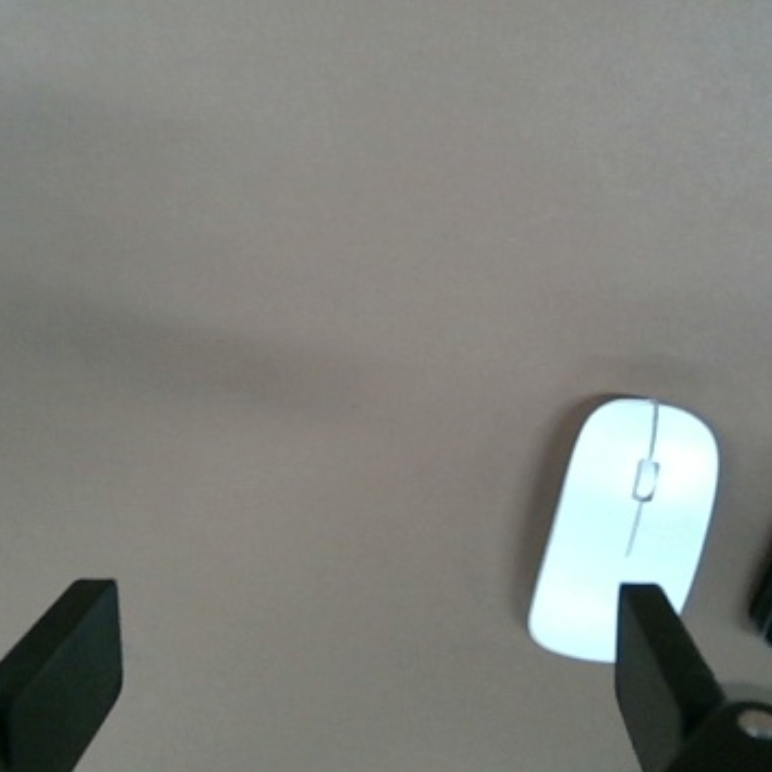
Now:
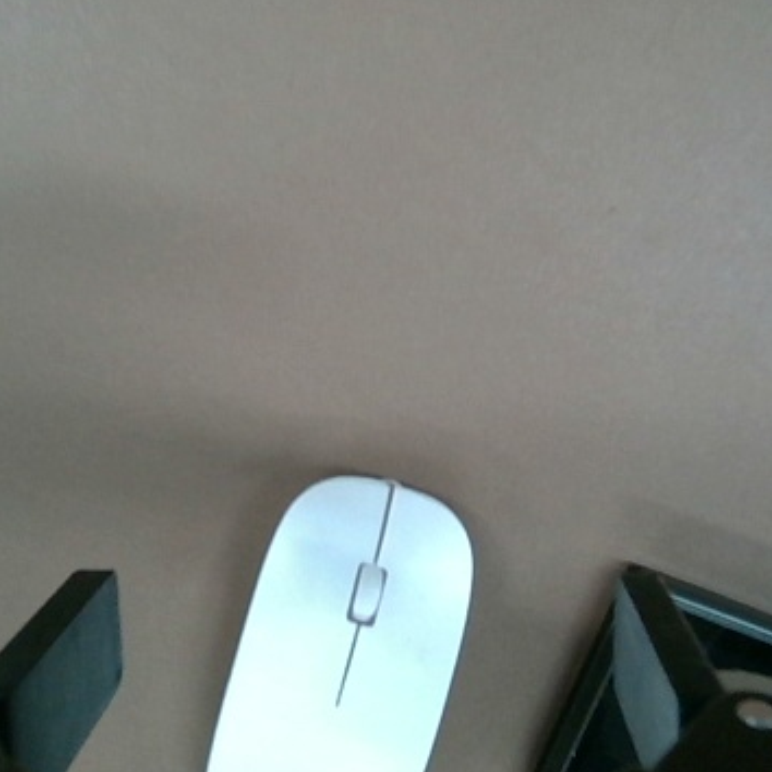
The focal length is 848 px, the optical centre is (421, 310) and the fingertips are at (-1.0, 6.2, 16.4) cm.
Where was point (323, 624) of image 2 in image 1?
[616, 502]
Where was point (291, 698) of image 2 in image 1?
[595, 552]
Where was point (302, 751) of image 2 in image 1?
[603, 586]
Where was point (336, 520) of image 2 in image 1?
[620, 432]
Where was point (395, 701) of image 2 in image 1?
[668, 551]
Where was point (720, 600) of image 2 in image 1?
out of view
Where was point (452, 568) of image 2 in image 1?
[703, 459]
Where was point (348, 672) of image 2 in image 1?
[635, 533]
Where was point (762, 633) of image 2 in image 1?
out of view
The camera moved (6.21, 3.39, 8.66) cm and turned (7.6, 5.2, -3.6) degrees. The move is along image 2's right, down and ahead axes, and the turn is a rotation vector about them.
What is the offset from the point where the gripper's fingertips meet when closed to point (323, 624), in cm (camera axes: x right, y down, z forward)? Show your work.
Match in image 1: (616, 502)
Lens distortion: small
With the camera's turn undone = (616, 502) rotated by (-7.6, -5.2, 3.6) degrees = (526, 630)
Parallax in x = 526 - 323 = 203 px
Pixels from centre = 526 - 421 = 105 px
Depth = (focal length × move right - pixels from centre × move ahead) / parallax = (848 × 6.21 - 105 × 8.66) / 203 = (5266.08 - 909.3) / 203 = 4356.78 / 203 = 21.5 cm
Right of the camera = (x - centre x) × depth / focal length = (323 - 421) × 21.5 / 848 = -2.5 cm
Down from the camera = (y - centre y) × depth / focal length = (624 - 310) × 21.5 / 848 = 8.0 cm
From the fingertips = (right, down, depth) - fingertips = (-2.5, 8.0, 21.5) - (-1.0, 6.2, 16.4) = (-1.5, 1.8, 5.1) cm
Between the fingers? no
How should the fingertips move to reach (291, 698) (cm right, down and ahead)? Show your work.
Match in image 1: (595, 552)
Lens distortion: small
With the camera's turn undone = (595, 552) rotated by (-7.6, -5.2, 3.6) degrees = (503, 683)
Parallax in x = 503 - 291 = 212 px
Pixels from centre = 503 - 421 = 82 px
Depth = (focal length × move right - pixels from centre × move ahead) / parallax = (848 × 6.21 - 82 × 8.66) / 212 = (5266.08 - 710.12) / 212 = 4555.96 / 212 = 21.5 cm
Right of the camera = (x - centre x) × depth / focal length = (291 - 421) × 21.5 / 848 = -3.3 cm
Down from the camera = (y - centre y) × depth / focal length = (698 - 310) × 21.5 / 848 = 9.8 cm
From the fingertips = (right, down, depth) - fingertips = (-3.3, 9.8, 21.5) - (-1.0, 6.2, 16.4) = (-2.3, 3.6, 5.1) cm
Between the fingers? no
